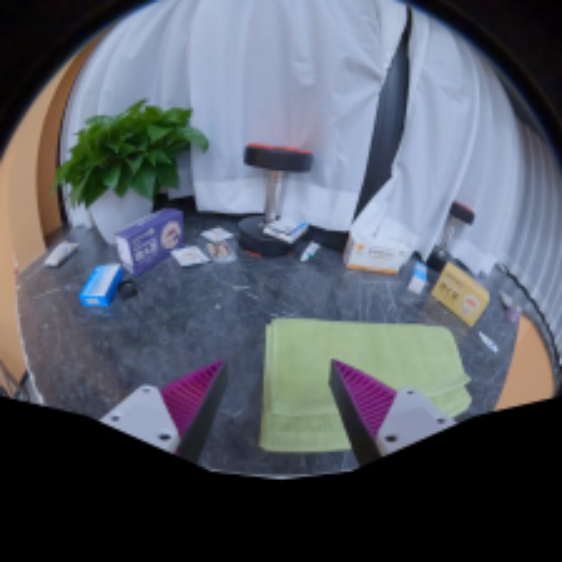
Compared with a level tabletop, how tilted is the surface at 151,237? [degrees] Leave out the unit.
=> 84
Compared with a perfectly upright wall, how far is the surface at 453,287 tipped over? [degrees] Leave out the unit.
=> 1
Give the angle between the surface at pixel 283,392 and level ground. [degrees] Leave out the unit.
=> 1
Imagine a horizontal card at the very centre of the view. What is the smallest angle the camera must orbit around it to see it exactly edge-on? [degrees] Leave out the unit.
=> 36
